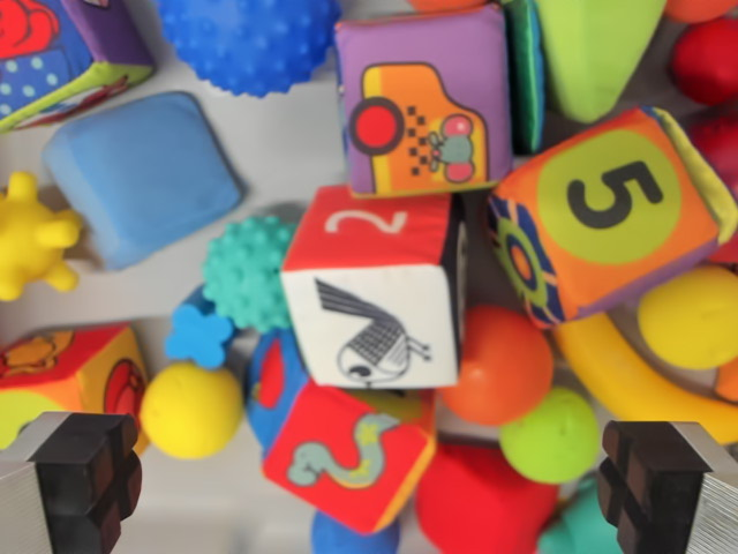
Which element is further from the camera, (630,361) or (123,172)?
(630,361)

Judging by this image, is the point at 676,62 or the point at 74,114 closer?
the point at 676,62

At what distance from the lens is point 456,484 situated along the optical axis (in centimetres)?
37.3

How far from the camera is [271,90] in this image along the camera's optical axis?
0.974 feet

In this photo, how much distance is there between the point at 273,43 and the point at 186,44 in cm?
4.2

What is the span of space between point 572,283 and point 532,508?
0.184 meters

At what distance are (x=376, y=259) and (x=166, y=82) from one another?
0.598 feet

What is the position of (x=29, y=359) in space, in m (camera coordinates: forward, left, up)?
(0.350, 0.207, -0.048)

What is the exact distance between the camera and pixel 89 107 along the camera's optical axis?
33.9 centimetres

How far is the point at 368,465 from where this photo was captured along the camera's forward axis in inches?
12.78

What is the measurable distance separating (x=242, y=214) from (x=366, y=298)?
0.136 m

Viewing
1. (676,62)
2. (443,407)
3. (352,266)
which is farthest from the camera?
(443,407)

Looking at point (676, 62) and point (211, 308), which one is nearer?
point (676, 62)

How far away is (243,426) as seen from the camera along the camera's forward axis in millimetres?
410

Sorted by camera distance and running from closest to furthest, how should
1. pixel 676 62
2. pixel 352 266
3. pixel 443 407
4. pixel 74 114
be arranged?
1. pixel 352 266
2. pixel 676 62
3. pixel 74 114
4. pixel 443 407

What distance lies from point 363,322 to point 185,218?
13.0cm

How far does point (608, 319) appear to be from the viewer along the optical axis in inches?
14.00

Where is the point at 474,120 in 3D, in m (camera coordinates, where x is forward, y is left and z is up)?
(0.268, -0.044, 0.072)

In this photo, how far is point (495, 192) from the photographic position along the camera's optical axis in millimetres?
294

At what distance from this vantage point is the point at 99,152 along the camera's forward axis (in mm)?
316

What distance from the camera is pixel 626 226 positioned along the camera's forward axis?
0.884 ft

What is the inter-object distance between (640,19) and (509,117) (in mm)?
67

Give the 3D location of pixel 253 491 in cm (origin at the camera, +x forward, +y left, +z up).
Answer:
(42.7, 9.1, -15.4)
